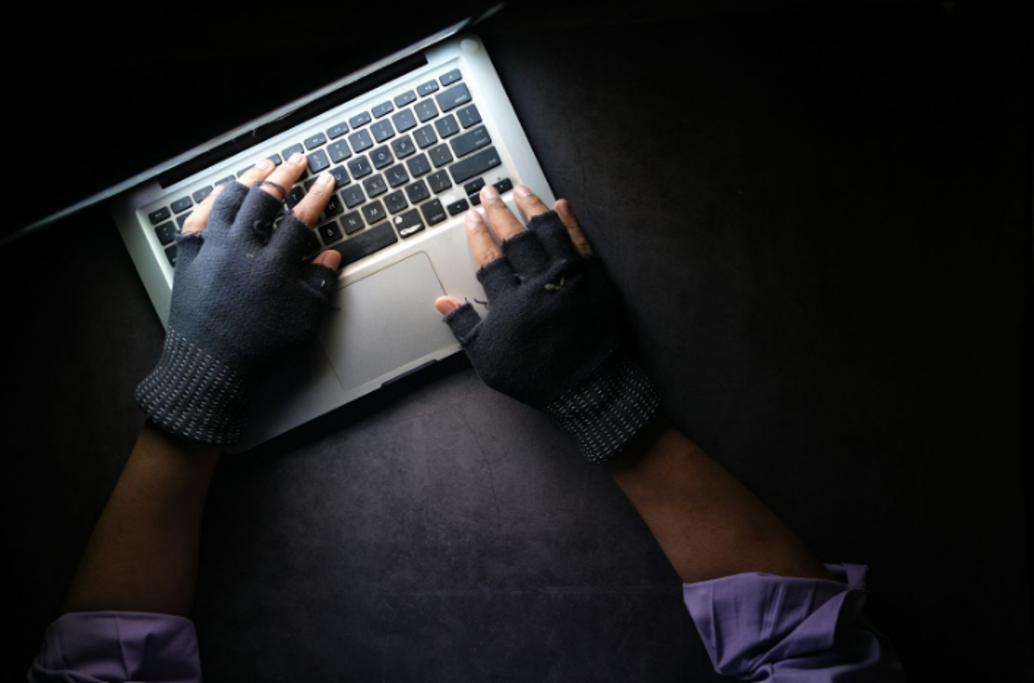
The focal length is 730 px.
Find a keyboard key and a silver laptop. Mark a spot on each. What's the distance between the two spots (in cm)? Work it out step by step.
Keyboard key: at (366, 243), depth: about 56.8 cm
Silver laptop: at (366, 220), depth: about 56.7 cm
Offset across the image: about 1.8 cm
Depth offset = 56.8 - 56.7 = 0.1 cm
Distance = sqrt(offset across the image^2 + depth offset^2) = sqrt(1.8^2 + 0.1^2) = 1.8 cm
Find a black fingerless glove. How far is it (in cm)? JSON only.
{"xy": [233, 315], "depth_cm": 55.8}
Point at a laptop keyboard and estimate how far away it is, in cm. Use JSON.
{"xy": [379, 171], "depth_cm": 56.6}
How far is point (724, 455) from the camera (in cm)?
62.2
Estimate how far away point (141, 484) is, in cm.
57.5
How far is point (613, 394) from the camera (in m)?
0.574
